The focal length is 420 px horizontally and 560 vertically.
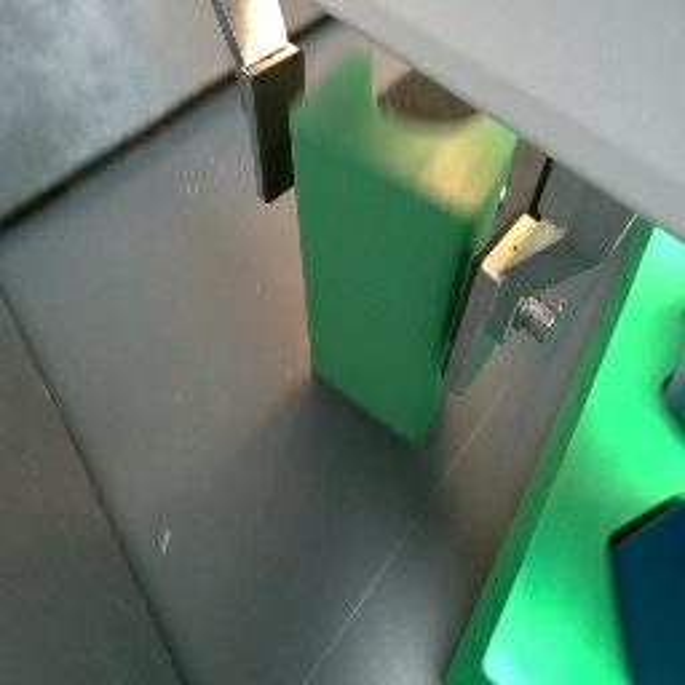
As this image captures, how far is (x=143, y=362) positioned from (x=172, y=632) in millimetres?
96

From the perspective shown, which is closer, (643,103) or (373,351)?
(643,103)

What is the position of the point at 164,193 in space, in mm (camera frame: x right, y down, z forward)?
(-105, -71, 259)

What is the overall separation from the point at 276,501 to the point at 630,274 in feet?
0.54

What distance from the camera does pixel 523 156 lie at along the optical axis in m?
0.26

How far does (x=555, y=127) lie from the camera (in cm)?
6.2

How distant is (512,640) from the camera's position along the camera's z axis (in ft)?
0.35

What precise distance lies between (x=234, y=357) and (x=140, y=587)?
0.275 ft

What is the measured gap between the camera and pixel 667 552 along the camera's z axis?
0.311 feet

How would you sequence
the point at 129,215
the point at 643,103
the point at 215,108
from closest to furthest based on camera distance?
the point at 643,103
the point at 129,215
the point at 215,108

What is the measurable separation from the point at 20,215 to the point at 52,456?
0.14 meters

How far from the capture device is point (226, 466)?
0.18 meters

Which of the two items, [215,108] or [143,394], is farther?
[215,108]

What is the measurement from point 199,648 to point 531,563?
0.12 m

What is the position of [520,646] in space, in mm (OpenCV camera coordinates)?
(48, 58, 106)

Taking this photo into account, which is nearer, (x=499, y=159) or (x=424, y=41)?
(x=424, y=41)

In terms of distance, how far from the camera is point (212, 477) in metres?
0.18

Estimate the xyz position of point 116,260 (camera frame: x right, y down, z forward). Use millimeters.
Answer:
(-123, -36, 234)

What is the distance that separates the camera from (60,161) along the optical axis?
0.25 metres

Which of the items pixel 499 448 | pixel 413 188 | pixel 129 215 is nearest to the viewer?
pixel 413 188

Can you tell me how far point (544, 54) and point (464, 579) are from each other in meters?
0.14

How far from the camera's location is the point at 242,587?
16.0 cm

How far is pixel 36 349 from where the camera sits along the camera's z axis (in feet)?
0.68
